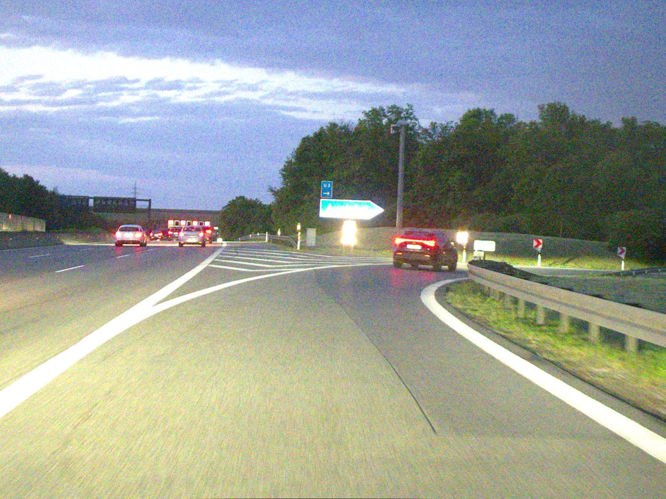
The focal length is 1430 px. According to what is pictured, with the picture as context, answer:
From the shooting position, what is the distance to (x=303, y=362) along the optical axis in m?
14.9

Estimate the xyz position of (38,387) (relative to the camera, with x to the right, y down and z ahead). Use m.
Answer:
(-2.59, 1.21, 12.49)

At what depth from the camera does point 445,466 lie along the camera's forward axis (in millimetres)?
8963

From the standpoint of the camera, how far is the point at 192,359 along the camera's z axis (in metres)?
15.1

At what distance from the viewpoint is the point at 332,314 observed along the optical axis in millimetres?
22795

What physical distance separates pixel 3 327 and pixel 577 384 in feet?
28.9

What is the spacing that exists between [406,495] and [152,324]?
12251 millimetres

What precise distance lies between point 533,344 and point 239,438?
9.29 m

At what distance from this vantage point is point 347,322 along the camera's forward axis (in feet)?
69.9

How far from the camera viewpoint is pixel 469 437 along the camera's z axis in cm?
1010

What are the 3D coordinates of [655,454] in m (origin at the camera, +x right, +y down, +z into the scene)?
(2.15, 1.36, 9.55)

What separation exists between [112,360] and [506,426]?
220 inches

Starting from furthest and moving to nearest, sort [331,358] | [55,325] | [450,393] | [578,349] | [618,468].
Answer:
[55,325] > [578,349] > [331,358] > [450,393] > [618,468]

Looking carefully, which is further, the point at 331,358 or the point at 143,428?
the point at 331,358

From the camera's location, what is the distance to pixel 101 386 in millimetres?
12613

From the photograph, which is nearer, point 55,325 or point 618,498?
point 618,498

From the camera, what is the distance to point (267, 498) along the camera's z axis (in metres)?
7.75

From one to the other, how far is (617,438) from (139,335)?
912cm

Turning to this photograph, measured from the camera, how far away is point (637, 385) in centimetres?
1381

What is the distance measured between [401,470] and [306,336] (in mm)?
9838

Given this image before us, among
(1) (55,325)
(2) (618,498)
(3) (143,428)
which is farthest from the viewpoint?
(1) (55,325)

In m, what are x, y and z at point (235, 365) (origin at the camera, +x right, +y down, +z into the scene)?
(-1.01, 1.19, 14.70)

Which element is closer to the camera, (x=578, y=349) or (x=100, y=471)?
(x=100, y=471)
